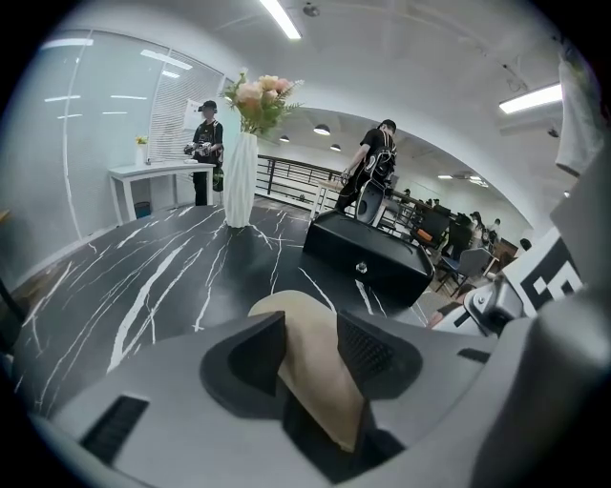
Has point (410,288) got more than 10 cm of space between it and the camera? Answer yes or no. yes
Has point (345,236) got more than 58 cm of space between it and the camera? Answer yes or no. no
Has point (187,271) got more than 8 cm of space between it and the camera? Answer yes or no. yes
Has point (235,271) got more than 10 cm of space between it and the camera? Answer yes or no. yes
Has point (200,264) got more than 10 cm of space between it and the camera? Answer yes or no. yes
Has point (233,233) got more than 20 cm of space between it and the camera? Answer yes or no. yes
